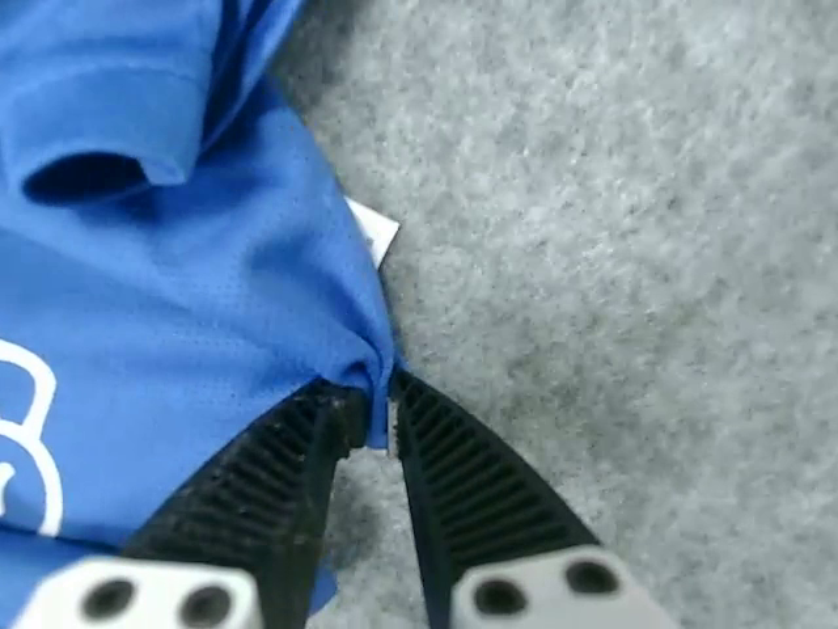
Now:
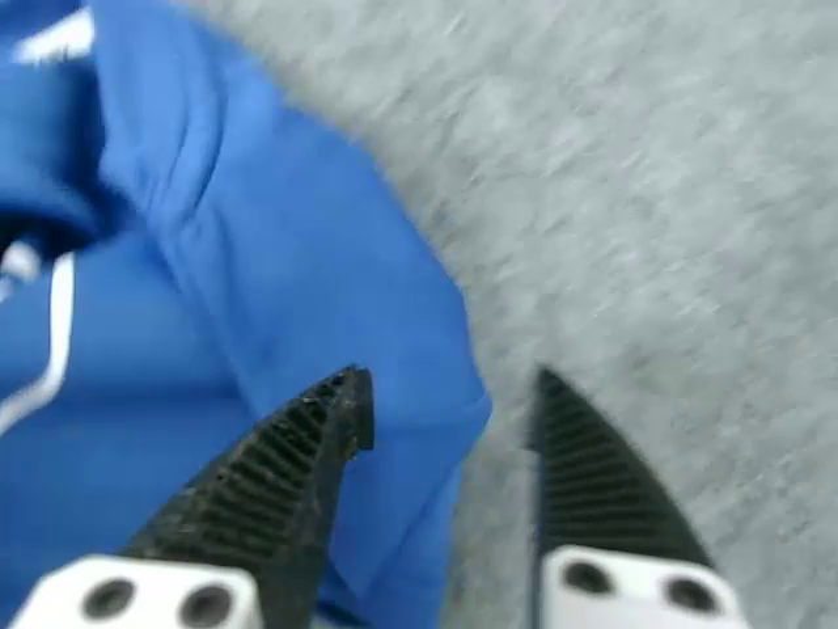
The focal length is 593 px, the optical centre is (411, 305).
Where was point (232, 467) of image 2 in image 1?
on the gripper
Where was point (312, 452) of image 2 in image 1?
on the gripper
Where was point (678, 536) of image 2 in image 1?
on the gripper
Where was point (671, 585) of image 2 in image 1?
on the gripper
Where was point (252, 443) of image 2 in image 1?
on the gripper
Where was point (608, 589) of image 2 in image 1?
on the gripper
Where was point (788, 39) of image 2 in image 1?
out of view
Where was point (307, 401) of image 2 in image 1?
on the gripper
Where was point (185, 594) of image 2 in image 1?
on the gripper
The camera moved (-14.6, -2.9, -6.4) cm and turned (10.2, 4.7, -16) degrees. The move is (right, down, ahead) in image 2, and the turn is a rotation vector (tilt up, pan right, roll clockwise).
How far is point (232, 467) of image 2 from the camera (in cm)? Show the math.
Same point in image 1: it moves with the camera, so can't triangulate
Estimated depth: about 9.7 cm
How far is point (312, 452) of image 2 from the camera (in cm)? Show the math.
Same point in image 1: it moves with the camera, so can't triangulate
Estimated depth: about 10.4 cm
